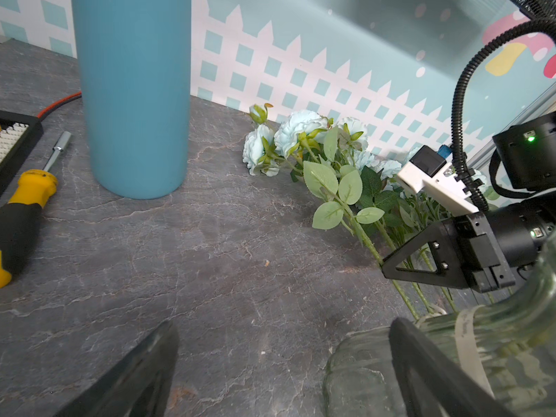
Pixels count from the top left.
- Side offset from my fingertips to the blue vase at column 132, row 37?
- 4.2 in to the left
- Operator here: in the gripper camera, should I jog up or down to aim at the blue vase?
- up
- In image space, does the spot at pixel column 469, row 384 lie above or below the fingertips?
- below
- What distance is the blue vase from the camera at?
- 6.5 in
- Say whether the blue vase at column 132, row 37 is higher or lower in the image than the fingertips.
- higher
